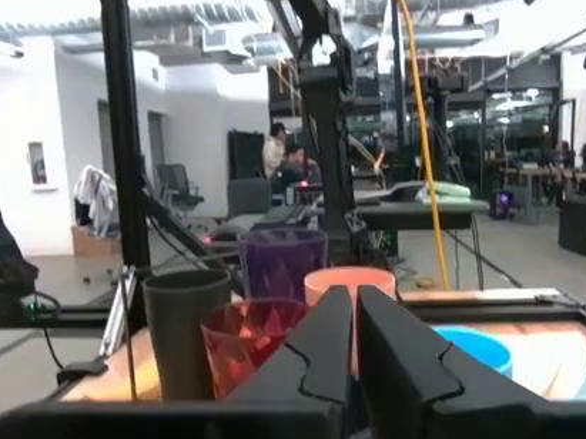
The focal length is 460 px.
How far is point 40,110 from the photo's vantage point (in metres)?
5.402

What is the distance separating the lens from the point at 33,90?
5.374 meters

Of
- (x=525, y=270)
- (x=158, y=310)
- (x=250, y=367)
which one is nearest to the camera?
(x=250, y=367)

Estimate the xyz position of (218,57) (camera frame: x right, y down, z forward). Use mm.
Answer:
(-917, -2011, 5831)

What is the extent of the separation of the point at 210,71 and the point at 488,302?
18.669 feet

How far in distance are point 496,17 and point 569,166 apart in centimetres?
198.9

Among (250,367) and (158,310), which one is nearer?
(250,367)

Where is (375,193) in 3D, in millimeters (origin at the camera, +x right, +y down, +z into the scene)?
(244, -77, 1355)

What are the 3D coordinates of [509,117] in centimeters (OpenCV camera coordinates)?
(278.6, -130.9, 581.9)

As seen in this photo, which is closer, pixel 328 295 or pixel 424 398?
pixel 424 398

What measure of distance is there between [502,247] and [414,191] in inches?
176.28

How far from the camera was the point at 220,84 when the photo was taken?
5966 millimetres

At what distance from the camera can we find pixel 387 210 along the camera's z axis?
1167 millimetres

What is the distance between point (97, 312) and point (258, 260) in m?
0.554

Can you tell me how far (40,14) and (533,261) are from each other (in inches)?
226.86

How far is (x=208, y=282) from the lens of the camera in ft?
1.449

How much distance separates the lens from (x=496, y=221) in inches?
252.59

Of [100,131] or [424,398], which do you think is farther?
[100,131]

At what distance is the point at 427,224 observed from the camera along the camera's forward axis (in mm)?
1152

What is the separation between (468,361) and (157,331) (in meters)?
0.372

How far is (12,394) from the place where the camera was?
246.6cm

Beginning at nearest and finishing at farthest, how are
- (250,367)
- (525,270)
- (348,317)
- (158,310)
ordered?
(348,317), (250,367), (158,310), (525,270)

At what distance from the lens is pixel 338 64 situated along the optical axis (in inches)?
26.71
